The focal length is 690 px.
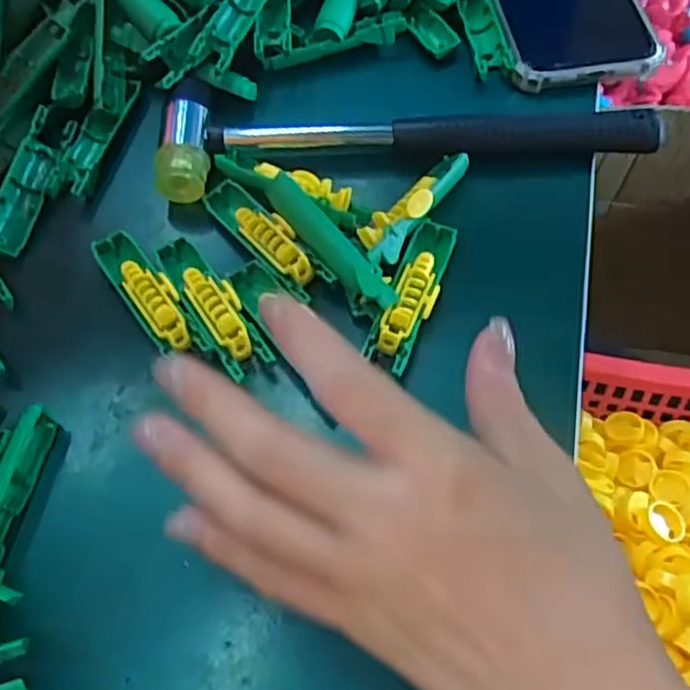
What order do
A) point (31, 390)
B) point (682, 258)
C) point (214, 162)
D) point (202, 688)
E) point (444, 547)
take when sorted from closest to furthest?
point (444, 547)
point (202, 688)
point (31, 390)
point (214, 162)
point (682, 258)

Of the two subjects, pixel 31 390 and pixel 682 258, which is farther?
pixel 682 258

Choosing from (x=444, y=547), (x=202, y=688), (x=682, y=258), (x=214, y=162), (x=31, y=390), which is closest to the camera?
(x=444, y=547)

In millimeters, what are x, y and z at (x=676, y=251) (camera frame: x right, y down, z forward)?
(427, -121, 894)

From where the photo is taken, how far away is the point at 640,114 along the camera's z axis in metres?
0.331

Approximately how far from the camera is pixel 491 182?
34.1 centimetres

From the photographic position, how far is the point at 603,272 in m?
0.961

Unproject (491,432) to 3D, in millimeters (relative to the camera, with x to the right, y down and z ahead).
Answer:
(46, 28, 219)

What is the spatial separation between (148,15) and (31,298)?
15.1 cm

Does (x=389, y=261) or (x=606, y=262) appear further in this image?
(x=606, y=262)

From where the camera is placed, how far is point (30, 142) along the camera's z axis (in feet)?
1.093

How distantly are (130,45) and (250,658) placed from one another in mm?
292

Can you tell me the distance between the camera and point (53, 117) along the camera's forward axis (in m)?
0.347

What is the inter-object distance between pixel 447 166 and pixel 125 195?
0.157m

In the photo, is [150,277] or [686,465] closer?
[150,277]

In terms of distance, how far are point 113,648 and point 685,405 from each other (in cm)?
29.7

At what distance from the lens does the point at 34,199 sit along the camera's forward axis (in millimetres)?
325

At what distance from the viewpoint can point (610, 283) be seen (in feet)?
3.186

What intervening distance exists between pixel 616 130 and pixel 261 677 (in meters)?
0.284

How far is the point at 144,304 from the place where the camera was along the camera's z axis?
293mm

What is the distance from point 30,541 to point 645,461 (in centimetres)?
29.0

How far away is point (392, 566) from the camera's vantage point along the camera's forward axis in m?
0.191

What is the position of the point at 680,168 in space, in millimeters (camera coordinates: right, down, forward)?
(372, -195, 770)
